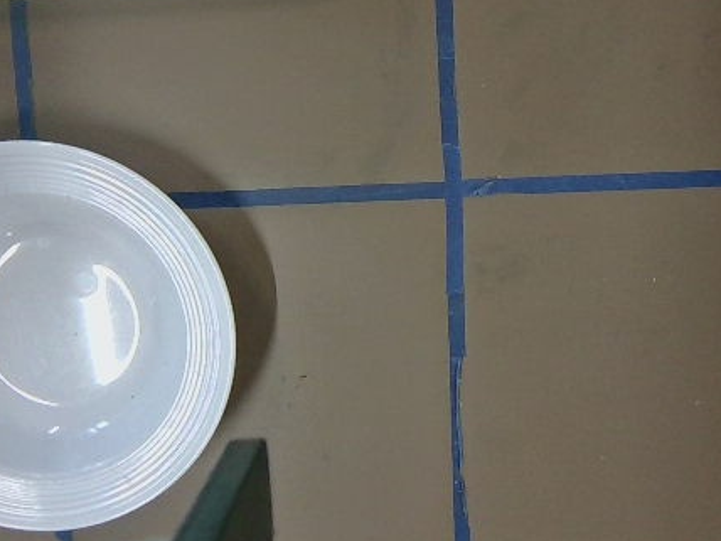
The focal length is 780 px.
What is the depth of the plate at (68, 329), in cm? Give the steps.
Physical size ≈ 22.3 cm
Edge pixels: (68, 147), (68, 528)
Size in pixels = 528 − 147 = 381 px
Depth = focal length × physical size ÷ size in pixels = 780 × 22.3 ÷ 381 = 45.7 cm
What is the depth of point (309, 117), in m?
0.459
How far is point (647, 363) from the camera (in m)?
0.478
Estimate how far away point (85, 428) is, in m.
0.467
